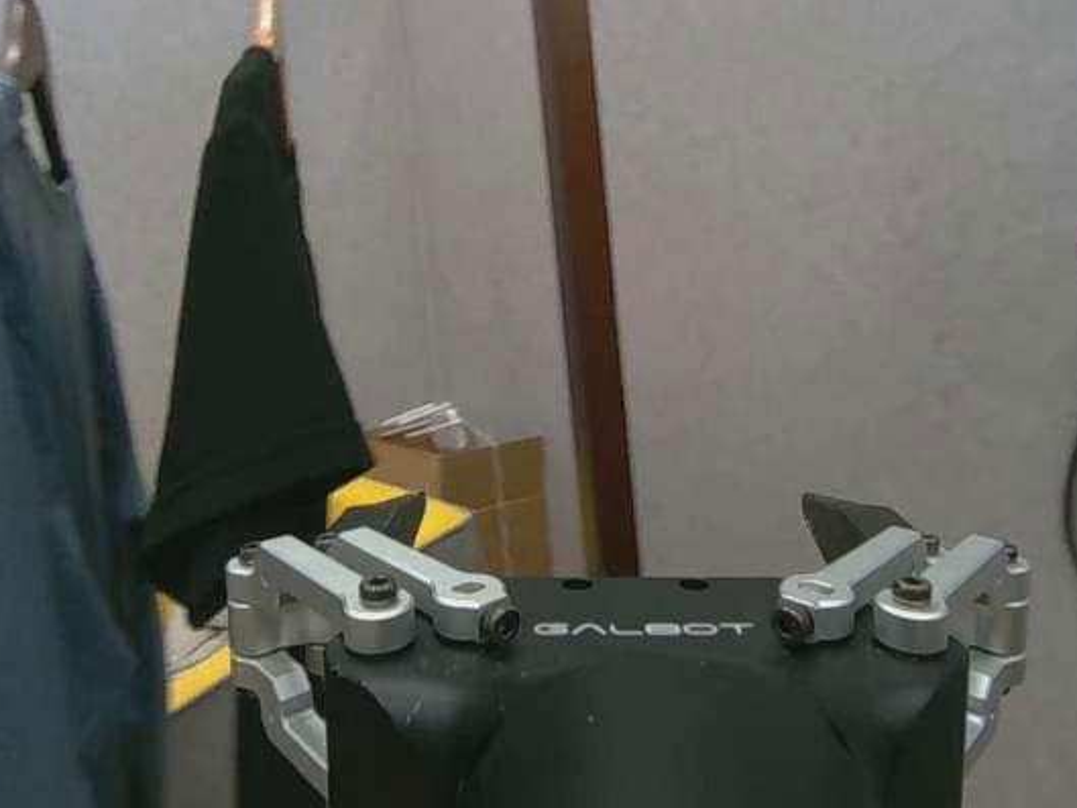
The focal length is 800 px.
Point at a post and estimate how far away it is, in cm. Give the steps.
Location: (556, 15)
Endpoints: (553, 205), (606, 200)
Size in pixels = √((606 - 553)² + (205 - 200)²) = 53 px
Real size ≈ 4.1 cm
Distance from the camera = focal length · real size / size in pixels = 800 · 4.1 / 53 = 61.9 cm
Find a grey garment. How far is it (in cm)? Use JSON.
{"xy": [45, 623], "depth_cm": 32.9}
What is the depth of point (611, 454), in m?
0.62
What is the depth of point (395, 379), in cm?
240.1
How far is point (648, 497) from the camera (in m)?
1.73
